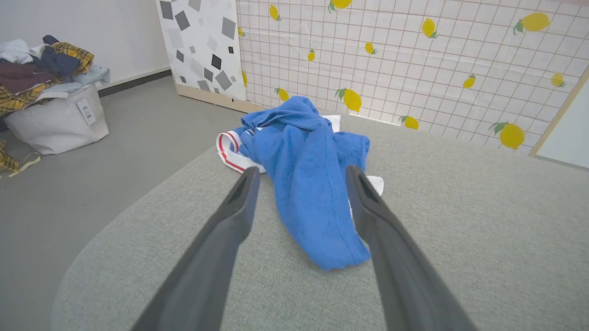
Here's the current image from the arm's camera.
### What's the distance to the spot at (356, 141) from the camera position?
0.282 metres.

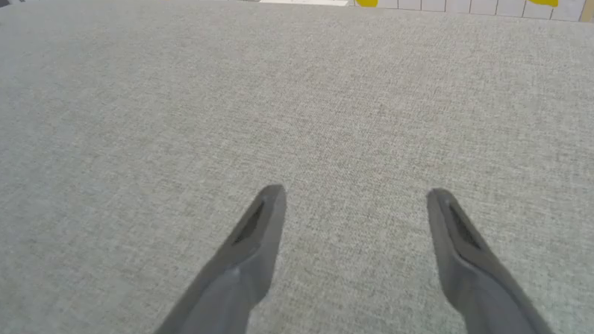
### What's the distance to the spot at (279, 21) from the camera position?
0.275 metres.

